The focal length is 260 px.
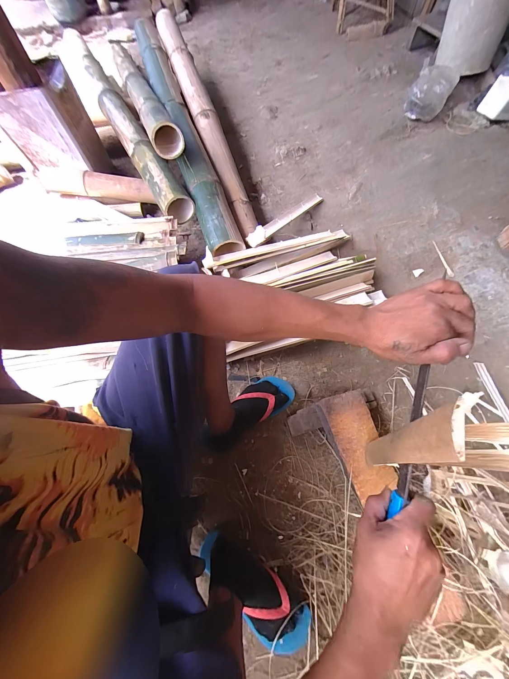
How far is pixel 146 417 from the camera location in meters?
0.412

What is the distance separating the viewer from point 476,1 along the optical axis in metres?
1.312

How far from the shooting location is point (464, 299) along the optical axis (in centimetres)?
30.2

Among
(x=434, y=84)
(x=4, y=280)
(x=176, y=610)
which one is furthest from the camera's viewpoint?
(x=434, y=84)

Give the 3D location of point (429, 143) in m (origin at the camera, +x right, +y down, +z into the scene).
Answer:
(0.834, -0.933, 1.236)

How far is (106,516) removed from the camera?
11.98 inches

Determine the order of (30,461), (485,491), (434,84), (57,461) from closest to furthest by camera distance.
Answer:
1. (30,461)
2. (57,461)
3. (485,491)
4. (434,84)

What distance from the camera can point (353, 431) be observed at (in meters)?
0.592

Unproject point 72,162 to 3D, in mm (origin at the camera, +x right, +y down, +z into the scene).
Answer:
(-675, -655, 958)

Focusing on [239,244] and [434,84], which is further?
[434,84]

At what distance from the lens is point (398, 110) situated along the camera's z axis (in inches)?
52.41

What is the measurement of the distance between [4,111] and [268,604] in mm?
1538

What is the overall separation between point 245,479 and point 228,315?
0.517 m

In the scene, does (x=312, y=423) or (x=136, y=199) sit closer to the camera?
(x=312, y=423)

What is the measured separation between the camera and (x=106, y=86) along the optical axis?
112.9cm

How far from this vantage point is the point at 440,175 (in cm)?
110.7

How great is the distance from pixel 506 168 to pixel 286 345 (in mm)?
1321

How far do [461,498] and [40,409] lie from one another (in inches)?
30.92

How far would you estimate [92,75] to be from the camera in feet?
3.871

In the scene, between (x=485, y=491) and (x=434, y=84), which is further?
(x=434, y=84)

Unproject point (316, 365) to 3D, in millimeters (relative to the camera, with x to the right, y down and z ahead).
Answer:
(183, 77, 766)

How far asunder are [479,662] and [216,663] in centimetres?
43.3

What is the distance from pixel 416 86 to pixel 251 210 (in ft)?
4.066
